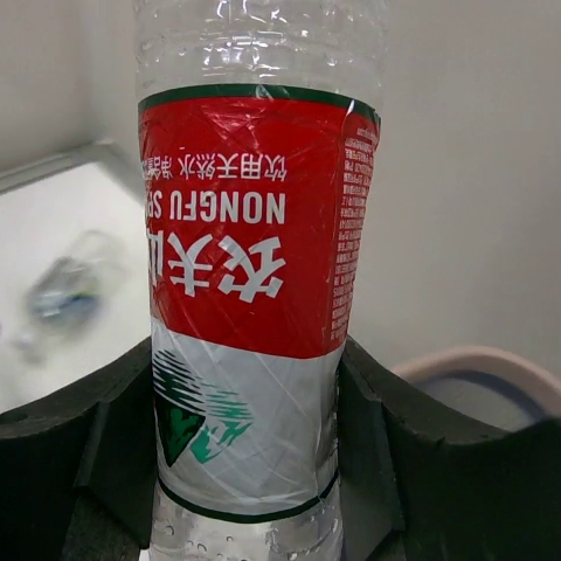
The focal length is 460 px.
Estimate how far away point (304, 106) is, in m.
0.086
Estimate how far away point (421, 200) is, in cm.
51.0
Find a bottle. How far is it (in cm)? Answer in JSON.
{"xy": [261, 90], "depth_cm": 8.4}
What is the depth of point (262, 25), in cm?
8.4
